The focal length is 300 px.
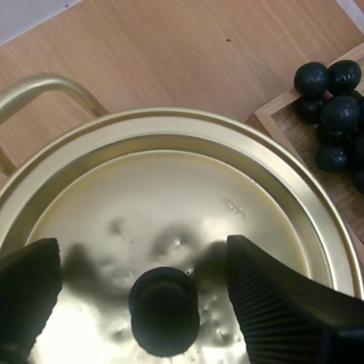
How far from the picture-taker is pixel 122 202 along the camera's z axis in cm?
13.2

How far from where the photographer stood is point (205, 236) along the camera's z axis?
13.0 centimetres

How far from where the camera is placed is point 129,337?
0.394 ft

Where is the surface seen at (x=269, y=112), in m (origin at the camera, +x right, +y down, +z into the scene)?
(0.057, -0.045, 0.193)

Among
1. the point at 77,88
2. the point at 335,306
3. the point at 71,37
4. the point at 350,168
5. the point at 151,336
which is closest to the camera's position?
the point at 335,306

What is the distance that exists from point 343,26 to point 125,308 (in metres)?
0.258

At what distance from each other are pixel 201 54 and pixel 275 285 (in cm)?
19.1

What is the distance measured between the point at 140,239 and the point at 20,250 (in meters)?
0.047

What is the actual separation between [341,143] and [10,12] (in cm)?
25.2

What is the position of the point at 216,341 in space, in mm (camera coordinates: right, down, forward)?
(14, 67, 124)

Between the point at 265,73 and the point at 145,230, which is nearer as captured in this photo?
the point at 145,230

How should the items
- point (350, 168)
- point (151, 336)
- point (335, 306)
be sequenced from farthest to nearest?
point (350, 168), point (151, 336), point (335, 306)

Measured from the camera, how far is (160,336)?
9.7 centimetres

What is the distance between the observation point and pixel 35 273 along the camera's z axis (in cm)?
10.1

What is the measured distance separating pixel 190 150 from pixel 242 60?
12.3 centimetres

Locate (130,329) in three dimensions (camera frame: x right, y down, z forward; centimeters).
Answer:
(-2.1, 6.1, 12.0)

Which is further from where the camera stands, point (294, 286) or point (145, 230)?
point (145, 230)

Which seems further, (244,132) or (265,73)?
(265,73)

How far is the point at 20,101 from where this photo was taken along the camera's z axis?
4.67 inches

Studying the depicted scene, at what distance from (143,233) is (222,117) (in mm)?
64

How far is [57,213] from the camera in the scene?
0.429 feet

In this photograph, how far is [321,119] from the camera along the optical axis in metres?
0.184

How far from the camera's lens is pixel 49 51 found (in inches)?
8.47
